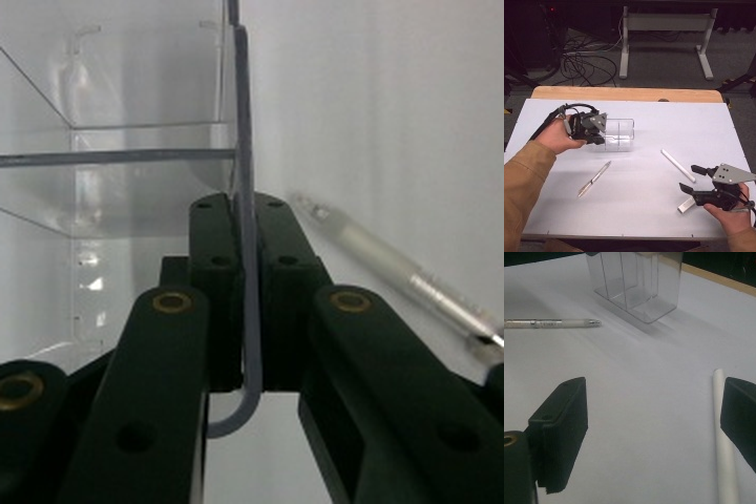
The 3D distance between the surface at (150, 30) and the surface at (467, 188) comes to 0.149m.
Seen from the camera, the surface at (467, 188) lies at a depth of 0.188m.
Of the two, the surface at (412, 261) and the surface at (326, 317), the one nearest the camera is the surface at (326, 317).
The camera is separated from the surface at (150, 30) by 0.199m.
